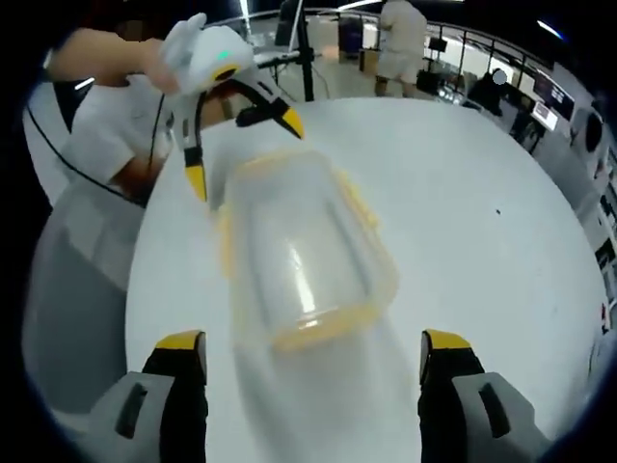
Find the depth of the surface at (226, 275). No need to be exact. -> Approx. 21 cm
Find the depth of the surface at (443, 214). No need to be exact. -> Approx. 24 cm
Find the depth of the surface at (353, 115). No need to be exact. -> Approx. 43 cm
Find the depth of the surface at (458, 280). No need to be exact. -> Approx. 19 cm
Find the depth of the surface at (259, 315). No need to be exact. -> Approx. 19 cm
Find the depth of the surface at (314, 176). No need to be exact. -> Approx. 30 cm
